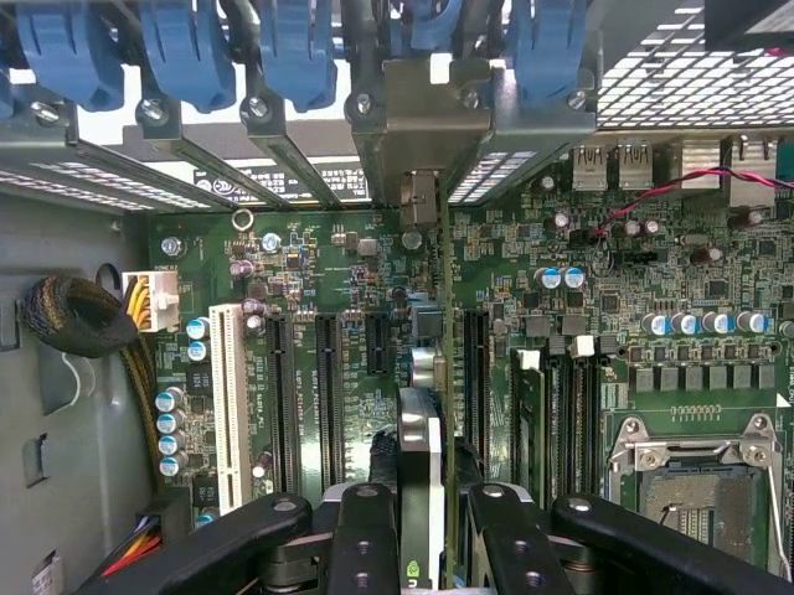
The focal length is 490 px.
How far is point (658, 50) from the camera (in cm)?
10.4
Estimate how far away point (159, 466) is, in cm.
19.8
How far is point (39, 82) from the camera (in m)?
0.091
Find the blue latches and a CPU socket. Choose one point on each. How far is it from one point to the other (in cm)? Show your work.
Blue latches: pixel (298, 44), depth ≈ 7.7 cm
CPU socket: pixel (695, 496), depth ≈ 20.8 cm
Offset across the image ≈ 19.1 cm
Depth offset = 20.8 - 7.7 = 13.1 cm
Distance = √(offset across the image² + depth offset²) = √(19.1² + 13.1²) = 23.2 cm
